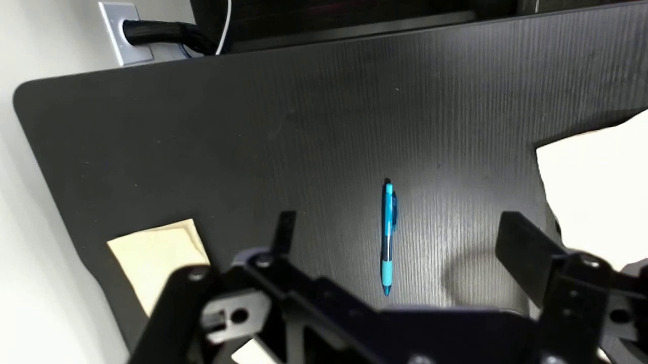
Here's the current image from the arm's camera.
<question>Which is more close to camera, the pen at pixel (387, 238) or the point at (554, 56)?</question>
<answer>point at (554, 56)</answer>
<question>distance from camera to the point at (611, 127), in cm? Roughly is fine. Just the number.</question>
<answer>35</answer>
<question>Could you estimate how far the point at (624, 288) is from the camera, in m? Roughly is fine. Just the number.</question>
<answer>0.11</answer>
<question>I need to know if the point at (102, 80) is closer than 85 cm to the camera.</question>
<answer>Yes.</answer>
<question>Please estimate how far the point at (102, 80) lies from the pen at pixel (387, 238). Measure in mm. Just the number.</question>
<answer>327</answer>
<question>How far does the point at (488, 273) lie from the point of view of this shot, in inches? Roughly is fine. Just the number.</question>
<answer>16</answer>
